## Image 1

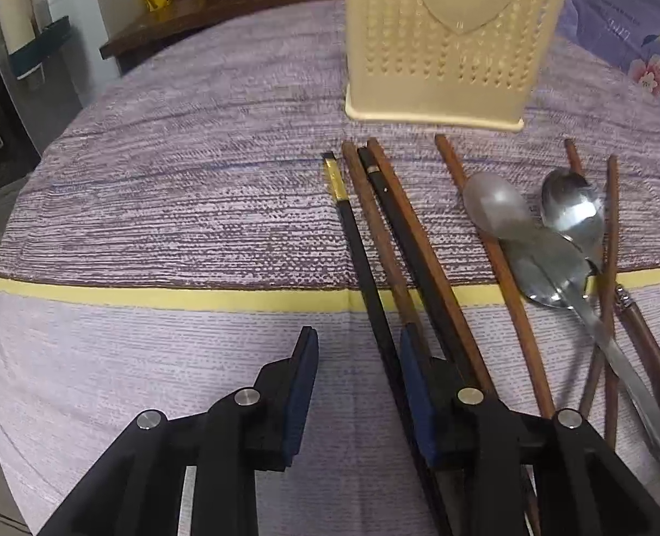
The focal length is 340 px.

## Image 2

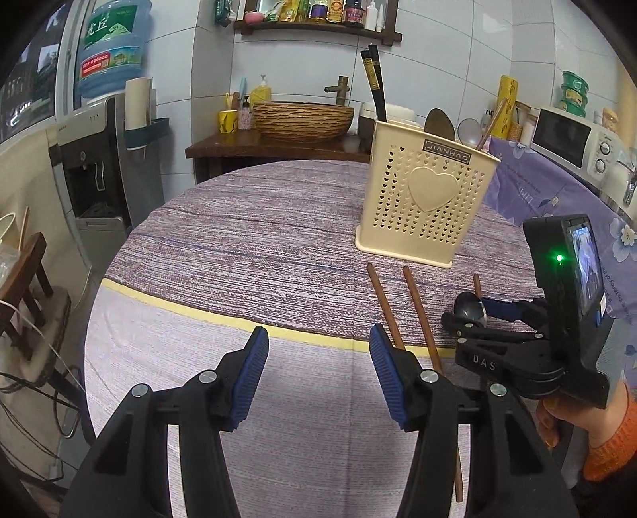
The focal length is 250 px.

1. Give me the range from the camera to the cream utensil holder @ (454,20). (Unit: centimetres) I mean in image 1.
14.0 cm
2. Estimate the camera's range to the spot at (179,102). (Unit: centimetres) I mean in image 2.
62.0 cm
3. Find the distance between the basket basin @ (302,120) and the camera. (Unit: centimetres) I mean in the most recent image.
68.0 cm
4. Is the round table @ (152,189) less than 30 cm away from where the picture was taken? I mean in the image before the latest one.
Yes
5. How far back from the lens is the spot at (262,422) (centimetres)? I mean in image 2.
13.6 cm
